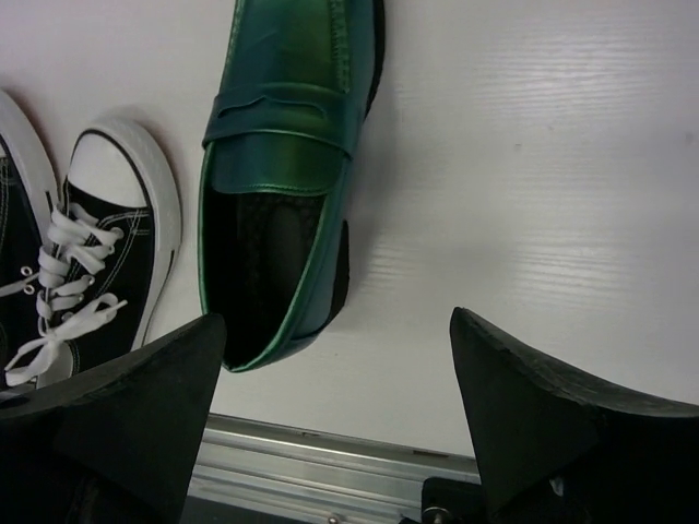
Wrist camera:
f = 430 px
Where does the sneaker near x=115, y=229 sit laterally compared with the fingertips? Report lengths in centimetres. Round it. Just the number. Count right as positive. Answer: -17
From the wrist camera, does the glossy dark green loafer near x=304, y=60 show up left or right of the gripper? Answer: left
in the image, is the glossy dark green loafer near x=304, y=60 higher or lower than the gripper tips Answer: higher
